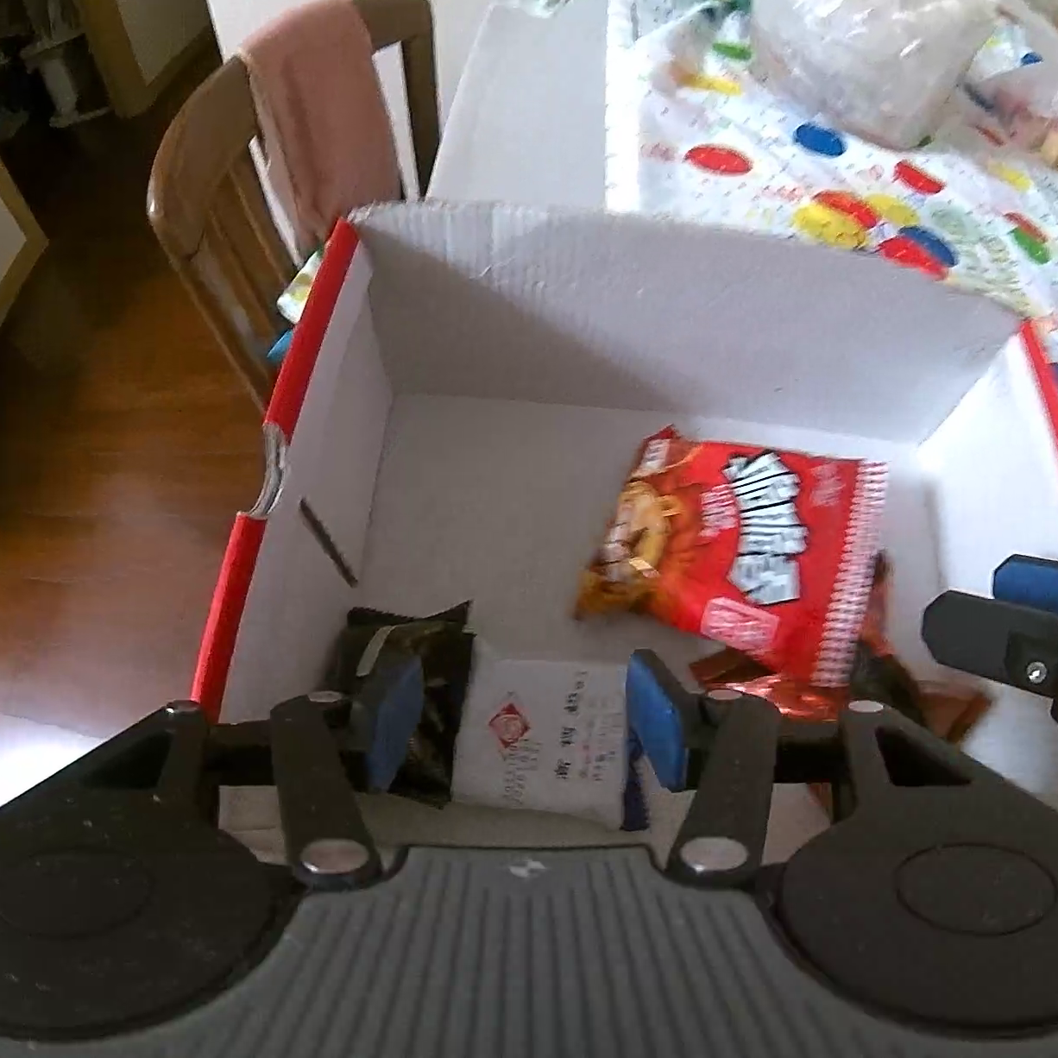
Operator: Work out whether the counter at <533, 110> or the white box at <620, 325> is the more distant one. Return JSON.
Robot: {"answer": "counter"}
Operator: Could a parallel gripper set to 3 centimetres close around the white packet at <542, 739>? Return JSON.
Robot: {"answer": false}
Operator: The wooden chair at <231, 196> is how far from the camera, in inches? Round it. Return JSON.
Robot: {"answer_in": 19}
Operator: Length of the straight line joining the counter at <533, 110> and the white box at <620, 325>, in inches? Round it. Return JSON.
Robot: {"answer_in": 11}
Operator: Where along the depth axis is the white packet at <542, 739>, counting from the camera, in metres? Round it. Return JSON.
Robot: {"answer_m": 0.22}
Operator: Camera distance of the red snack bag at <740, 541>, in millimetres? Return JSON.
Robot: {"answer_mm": 224}
